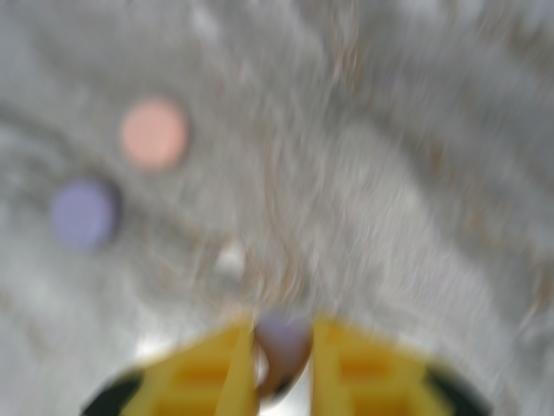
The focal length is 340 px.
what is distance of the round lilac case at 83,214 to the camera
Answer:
238 millimeters
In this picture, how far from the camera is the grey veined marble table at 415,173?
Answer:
223 millimeters
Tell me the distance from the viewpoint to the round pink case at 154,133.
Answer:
234 millimeters
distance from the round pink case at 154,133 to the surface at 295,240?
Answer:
122 millimeters
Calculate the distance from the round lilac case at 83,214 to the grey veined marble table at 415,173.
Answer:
231 millimeters
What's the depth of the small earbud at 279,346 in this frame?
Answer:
84 millimeters
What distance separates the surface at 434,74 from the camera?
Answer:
226 millimeters
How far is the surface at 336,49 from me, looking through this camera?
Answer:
238 millimeters
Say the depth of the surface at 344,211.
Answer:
229 millimeters
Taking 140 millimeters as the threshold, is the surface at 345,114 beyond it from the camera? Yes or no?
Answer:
yes
